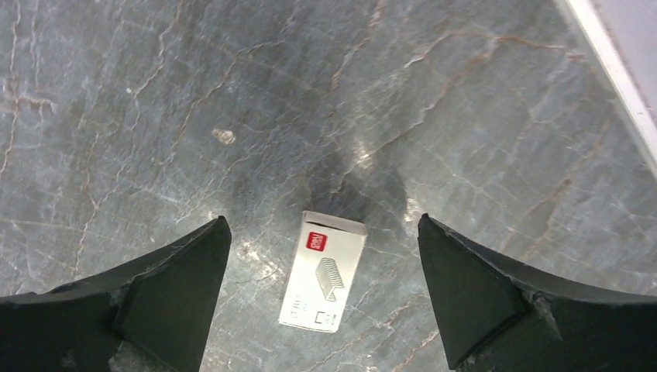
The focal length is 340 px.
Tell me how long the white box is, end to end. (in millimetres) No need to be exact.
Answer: 58 mm
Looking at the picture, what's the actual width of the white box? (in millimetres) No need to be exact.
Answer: 29 mm
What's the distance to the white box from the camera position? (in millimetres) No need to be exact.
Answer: 153 mm
